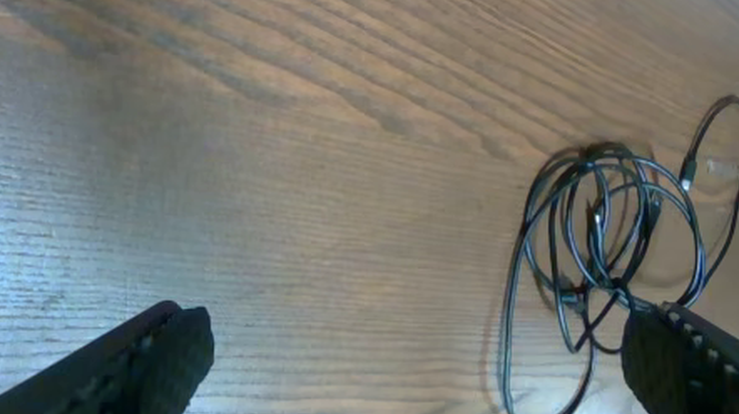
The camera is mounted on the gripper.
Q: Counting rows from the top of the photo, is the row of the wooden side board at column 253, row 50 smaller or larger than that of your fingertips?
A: Smaller.
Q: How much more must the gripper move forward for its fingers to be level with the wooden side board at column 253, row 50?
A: ~197 millimetres.
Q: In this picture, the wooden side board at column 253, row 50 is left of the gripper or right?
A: Left.
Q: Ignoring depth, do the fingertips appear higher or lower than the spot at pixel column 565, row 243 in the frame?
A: Lower.
